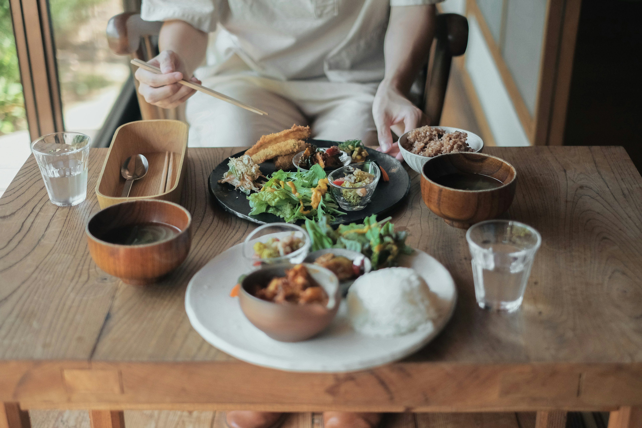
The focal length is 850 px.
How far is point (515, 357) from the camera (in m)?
0.823
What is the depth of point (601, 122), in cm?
189.5
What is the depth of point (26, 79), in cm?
178.1
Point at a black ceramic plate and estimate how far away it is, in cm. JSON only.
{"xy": [267, 168], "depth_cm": 119.3}
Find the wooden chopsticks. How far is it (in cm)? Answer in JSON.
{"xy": [199, 88], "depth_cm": 121.5}
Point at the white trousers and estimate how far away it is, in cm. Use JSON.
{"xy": [282, 110], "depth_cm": 157.3}
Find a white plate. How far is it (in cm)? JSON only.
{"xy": [320, 348], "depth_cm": 82.3}
